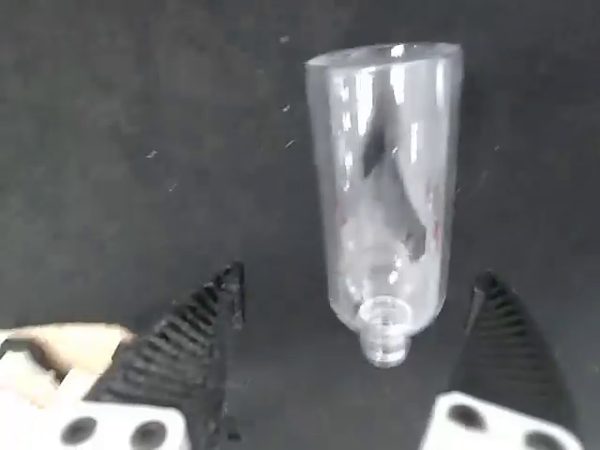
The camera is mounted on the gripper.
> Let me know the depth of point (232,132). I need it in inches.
5.9in.
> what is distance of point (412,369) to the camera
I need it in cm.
Point (412,369) sits about 19.7cm away.
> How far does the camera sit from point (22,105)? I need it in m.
0.147m from the camera.
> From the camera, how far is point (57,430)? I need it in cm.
Roughly 7.2cm.
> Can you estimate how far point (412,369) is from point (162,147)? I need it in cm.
Approximately 14.6cm.
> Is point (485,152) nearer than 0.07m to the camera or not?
Nope.
